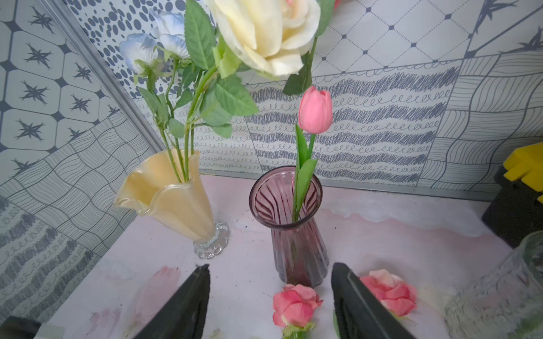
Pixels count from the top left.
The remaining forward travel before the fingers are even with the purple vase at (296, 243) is 13.4 cm.
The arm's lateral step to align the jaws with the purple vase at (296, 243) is 3.8 cm to the right.
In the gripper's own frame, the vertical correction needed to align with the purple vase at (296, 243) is 12.5 cm down.
